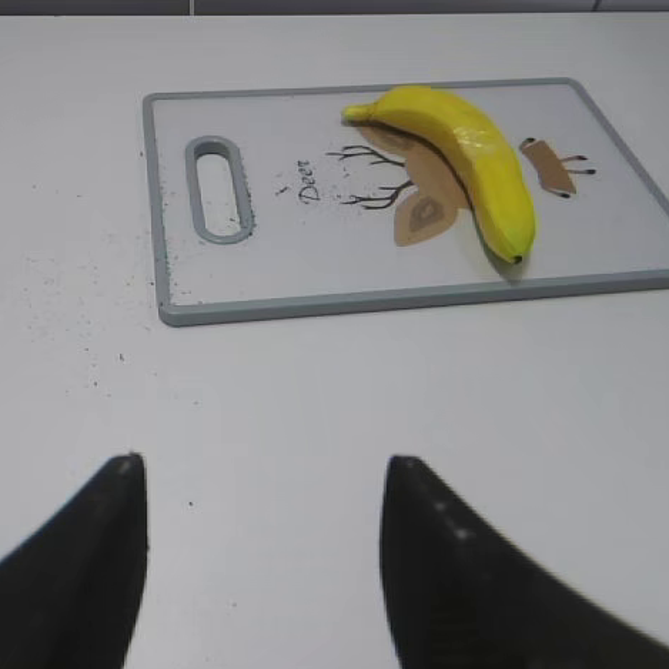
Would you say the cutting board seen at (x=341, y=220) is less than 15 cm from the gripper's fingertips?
no
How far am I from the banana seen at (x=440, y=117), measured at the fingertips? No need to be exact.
43 cm
